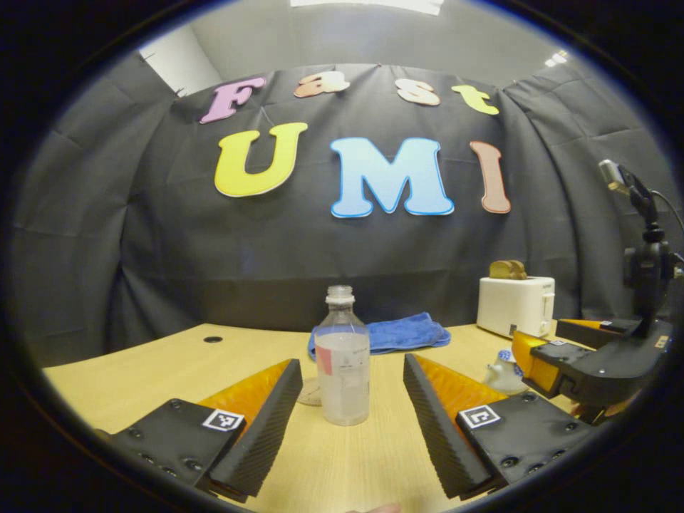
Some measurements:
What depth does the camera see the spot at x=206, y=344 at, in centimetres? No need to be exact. 52
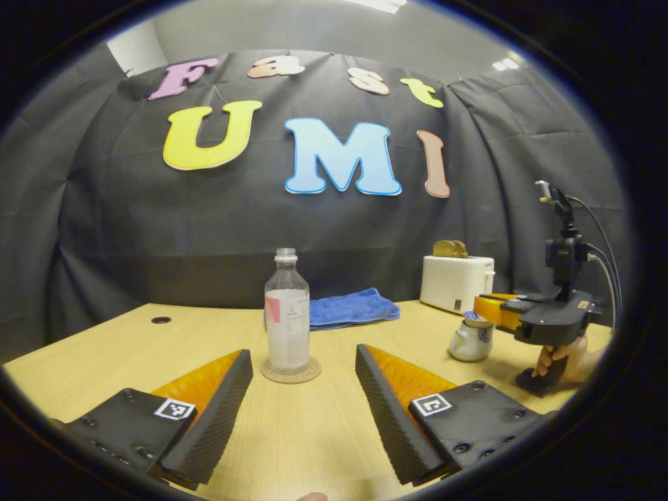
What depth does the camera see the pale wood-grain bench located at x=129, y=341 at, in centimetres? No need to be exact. 30
